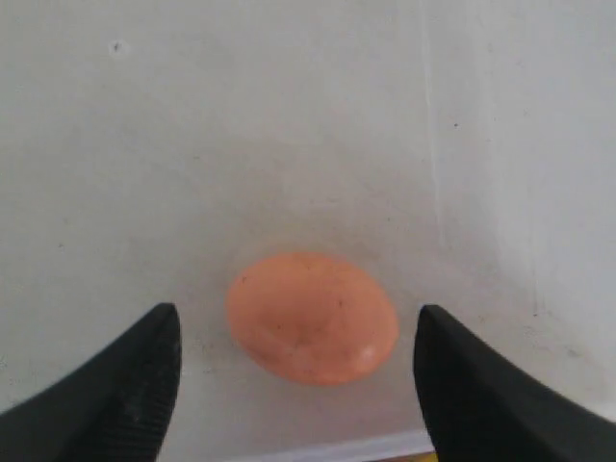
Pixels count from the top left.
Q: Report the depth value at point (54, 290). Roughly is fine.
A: 18 centimeters
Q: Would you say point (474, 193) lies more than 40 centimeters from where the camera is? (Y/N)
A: N
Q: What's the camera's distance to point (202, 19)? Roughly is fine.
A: 18 centimeters
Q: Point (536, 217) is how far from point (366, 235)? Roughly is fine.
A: 7 centimeters
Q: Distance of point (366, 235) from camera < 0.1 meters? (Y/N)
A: N
